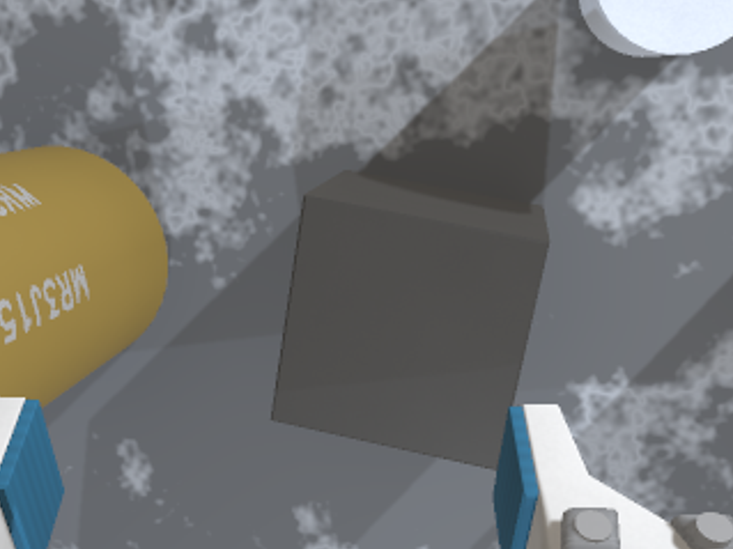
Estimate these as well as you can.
**Question:** I want to know how far the block @ (410, 315) is from the camera. In meters, please. Answer in JSON.
**Answer:** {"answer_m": 0.213}

**Question:** what is distance of the spot at pixel (681, 35) to the camera
In meters, please. Answer in JSON.
**Answer:** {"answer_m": 0.196}

**Question:** Along the optical axis, what's the offset from the spot at pixel (674, 3) to the spot at pixel (244, 439) in meters? Answer in JSON.
**Answer:** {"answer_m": 0.093}

